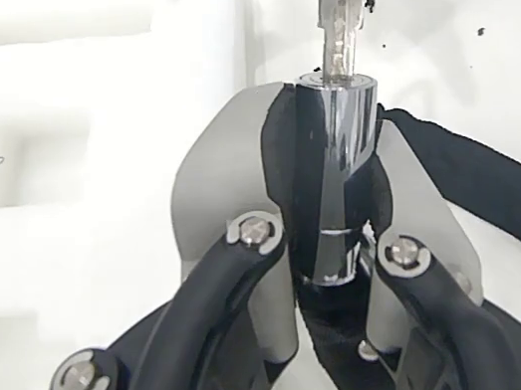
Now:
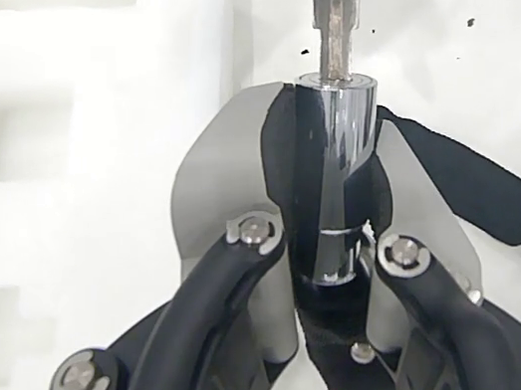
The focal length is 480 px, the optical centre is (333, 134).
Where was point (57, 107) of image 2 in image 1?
[75, 133]
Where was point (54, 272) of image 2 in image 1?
[72, 294]
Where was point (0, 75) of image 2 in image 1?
[20, 104]
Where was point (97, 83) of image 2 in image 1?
[113, 106]
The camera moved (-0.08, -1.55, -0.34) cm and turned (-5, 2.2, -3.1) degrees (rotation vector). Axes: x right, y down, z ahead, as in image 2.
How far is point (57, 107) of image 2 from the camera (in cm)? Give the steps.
In image 1: (75, 133)
Lens distortion: too large to triangulate
Depth by eye ≈ 23.8 cm
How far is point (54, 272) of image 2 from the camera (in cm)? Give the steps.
In image 1: (72, 294)
Lens distortion: too large to triangulate
Depth by eye ≈ 20.2 cm
